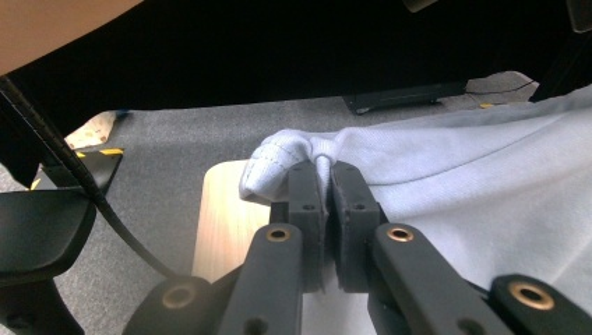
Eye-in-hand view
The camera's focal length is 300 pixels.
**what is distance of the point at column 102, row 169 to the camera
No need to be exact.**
52 in

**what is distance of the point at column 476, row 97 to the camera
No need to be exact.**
63 in

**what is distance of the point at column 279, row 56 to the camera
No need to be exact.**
48 in

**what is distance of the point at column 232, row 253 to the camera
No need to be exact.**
11 in

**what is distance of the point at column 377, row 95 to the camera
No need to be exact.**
58 in

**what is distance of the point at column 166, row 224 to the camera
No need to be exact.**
44 in

